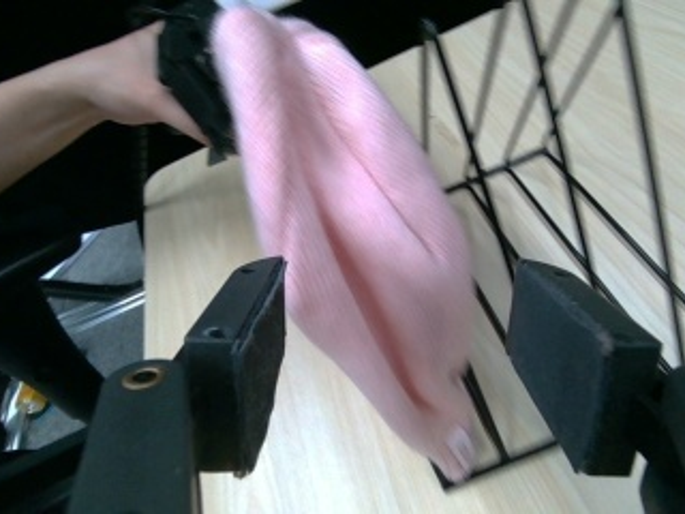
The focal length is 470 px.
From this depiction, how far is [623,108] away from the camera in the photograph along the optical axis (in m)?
0.341

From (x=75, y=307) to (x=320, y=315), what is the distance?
1497mm

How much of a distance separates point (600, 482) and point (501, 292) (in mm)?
113

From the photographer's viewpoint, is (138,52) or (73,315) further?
(73,315)

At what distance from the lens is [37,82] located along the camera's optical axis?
34.6cm

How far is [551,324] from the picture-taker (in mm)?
85

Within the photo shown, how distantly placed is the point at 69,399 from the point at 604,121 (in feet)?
2.019

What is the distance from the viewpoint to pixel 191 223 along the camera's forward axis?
42.0cm

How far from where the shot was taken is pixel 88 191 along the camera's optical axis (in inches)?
46.50

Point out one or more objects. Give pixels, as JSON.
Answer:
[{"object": "rack", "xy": [585, 193]}, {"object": "cloth", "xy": [360, 215]}]

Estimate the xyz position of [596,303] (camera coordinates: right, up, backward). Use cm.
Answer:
(4.4, -0.8, -7.9)

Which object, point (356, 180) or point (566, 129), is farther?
point (566, 129)

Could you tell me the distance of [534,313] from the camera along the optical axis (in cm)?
9.1

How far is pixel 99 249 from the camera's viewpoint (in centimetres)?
156.6

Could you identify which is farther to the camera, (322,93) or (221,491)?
(221,491)

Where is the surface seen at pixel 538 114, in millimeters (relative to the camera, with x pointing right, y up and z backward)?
(155, 112, -363)

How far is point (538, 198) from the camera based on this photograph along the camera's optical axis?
318 millimetres

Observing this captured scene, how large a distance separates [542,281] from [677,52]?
15.27 inches
